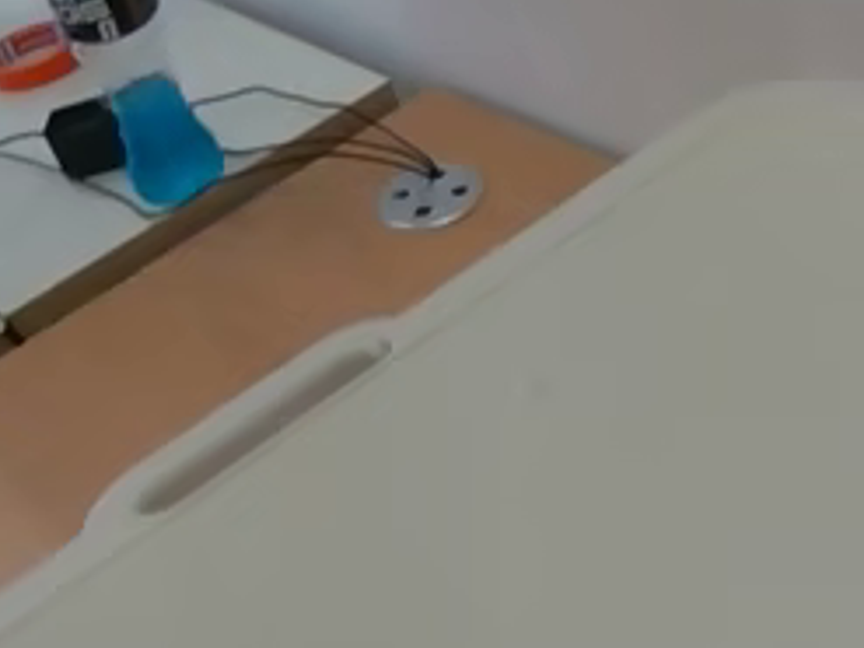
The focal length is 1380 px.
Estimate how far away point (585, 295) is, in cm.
49.1
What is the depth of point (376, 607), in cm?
40.4
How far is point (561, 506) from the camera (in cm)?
42.0
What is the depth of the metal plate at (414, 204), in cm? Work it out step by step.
Real size: about 7.1 cm
Edge pixels: (379, 208), (479, 191)
Size in the image = sqrt((479 - 379)^2 + (208 - 191)^2) = 101 px
Depth = focal length * real size / size in the image = 1380 * 7.1 / 101 = 97.0 cm
